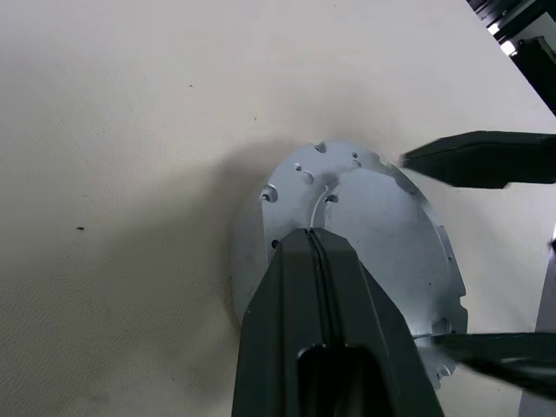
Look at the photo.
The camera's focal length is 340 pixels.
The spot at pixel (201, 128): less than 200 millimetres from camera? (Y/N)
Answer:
Y
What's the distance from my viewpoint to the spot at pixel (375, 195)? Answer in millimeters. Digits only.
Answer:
126
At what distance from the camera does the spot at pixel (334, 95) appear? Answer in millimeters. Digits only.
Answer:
205
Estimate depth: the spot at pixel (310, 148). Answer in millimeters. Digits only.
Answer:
128
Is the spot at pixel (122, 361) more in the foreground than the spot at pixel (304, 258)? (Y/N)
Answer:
N
